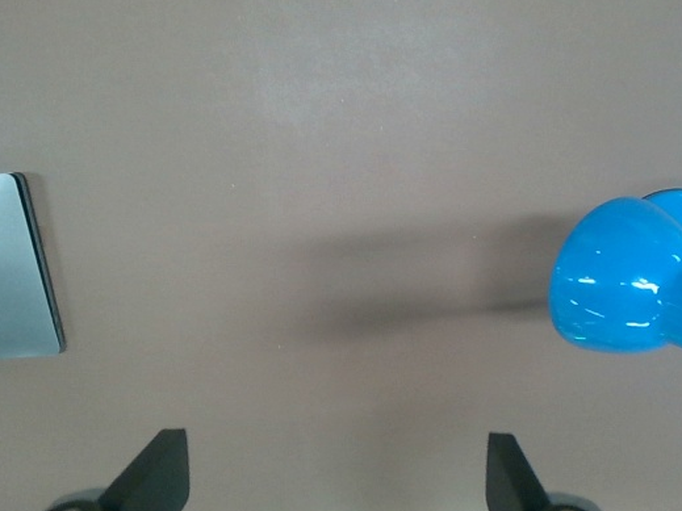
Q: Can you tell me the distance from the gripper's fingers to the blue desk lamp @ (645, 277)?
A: Approximately 9.3 inches
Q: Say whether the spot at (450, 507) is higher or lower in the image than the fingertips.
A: Lower
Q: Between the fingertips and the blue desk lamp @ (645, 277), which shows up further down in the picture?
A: The fingertips
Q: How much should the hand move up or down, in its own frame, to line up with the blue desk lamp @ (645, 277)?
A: 1.2 inches up
